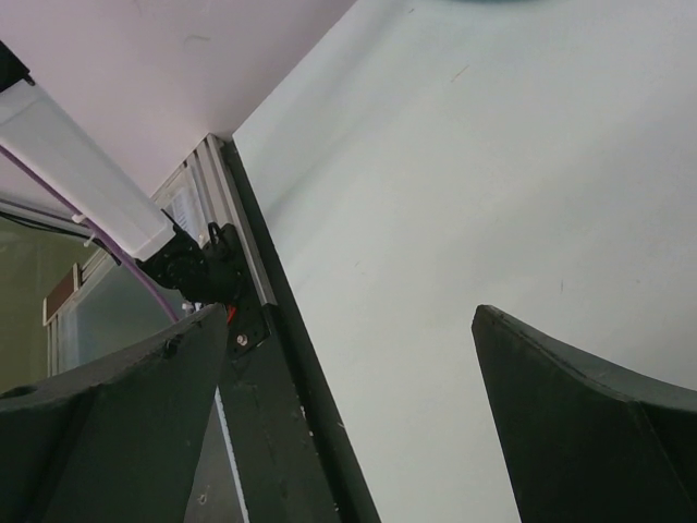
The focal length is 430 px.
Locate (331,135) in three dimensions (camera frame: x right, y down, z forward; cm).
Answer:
(-2.9, -17.3, 57.4)

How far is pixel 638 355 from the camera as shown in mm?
316

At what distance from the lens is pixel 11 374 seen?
4.784 ft

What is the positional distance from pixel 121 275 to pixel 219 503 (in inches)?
19.18

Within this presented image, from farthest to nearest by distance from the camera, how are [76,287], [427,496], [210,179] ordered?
1. [76,287]
2. [210,179]
3. [427,496]

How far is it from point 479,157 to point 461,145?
0.093ft

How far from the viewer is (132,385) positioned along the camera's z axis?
0.286ft

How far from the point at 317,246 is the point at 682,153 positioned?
0.372m

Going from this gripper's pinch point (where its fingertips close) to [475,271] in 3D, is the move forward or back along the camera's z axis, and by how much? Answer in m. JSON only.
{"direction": "forward", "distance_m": 0.258}

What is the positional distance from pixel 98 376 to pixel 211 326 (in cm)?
4.9

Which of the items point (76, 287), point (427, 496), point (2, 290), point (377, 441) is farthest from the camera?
point (2, 290)

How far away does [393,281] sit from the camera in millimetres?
457

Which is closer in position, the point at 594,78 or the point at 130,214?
the point at 594,78

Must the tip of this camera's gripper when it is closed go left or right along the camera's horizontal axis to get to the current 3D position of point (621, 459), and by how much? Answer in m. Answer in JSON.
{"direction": "right", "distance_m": 0.045}

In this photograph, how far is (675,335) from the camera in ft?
1.007

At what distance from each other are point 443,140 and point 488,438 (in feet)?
1.002

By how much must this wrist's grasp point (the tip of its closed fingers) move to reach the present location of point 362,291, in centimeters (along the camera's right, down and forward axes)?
(1.1, 1.4, 32.8)

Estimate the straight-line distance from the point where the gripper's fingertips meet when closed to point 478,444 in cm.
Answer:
27.8

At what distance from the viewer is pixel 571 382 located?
83 mm

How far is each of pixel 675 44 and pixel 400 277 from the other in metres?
0.316

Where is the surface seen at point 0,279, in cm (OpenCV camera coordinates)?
(-155.0, 6.8, 184.9)

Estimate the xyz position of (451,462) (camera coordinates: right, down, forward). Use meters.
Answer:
(0.086, 0.175, 0.373)

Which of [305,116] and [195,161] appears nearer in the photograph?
[305,116]

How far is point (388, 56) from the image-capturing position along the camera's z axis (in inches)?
21.75

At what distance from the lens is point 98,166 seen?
1.314ft

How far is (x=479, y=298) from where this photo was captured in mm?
399
